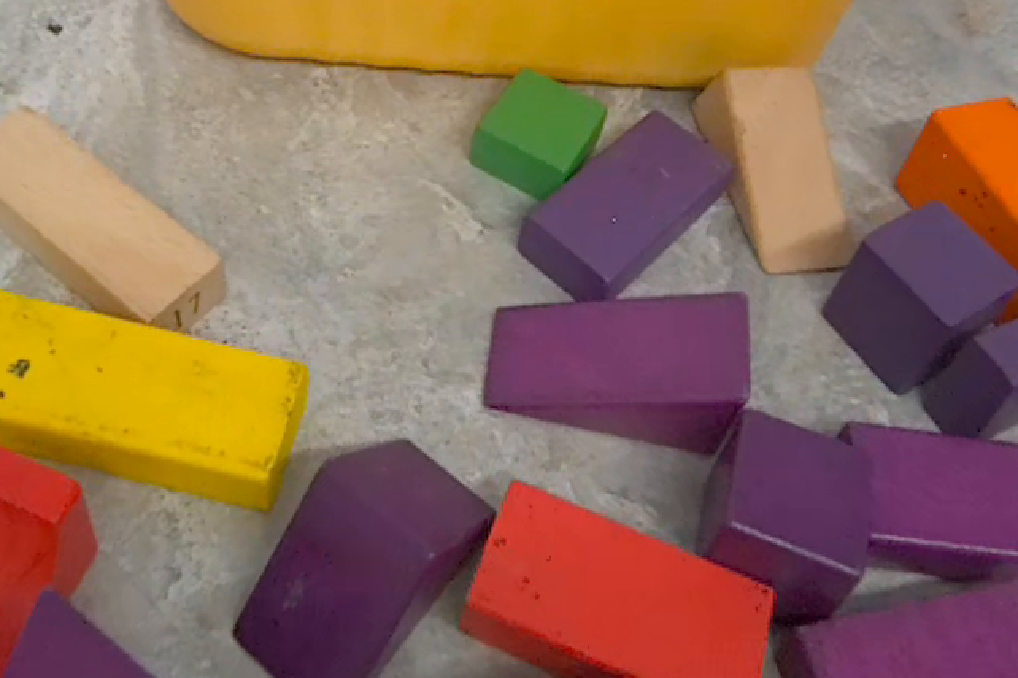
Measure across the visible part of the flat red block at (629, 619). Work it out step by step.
Actual span ≈ 6.0 cm
Opposite edges: (483, 556), (761, 676)
Span in the image = √((761 - 483)² + (676 - 556)²) = 303 px
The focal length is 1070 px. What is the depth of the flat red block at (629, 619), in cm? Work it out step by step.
Depth = focal length × actual span / span in the image = 1070 × 6.0 / 303 = 21.2 cm
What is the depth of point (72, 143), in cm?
28.0
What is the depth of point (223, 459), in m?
0.23
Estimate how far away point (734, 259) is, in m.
0.30
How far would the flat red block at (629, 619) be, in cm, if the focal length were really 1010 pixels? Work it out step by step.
Depth = focal length × actual span / span in the image = 1010 × 6.0 / 303 = 20.0 cm
